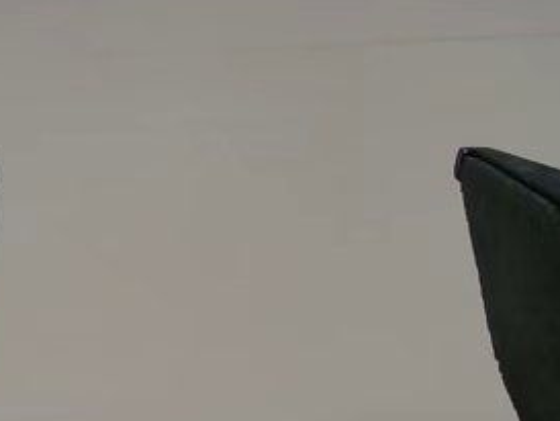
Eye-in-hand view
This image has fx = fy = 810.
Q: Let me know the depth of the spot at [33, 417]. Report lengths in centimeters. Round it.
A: 23 centimeters
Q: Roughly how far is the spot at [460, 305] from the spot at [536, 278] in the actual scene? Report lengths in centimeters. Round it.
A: 16 centimeters
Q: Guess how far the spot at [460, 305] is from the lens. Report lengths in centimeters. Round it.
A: 27 centimeters
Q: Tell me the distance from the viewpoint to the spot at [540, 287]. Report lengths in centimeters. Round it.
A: 11 centimeters
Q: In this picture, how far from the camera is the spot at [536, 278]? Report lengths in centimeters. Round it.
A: 11 centimeters
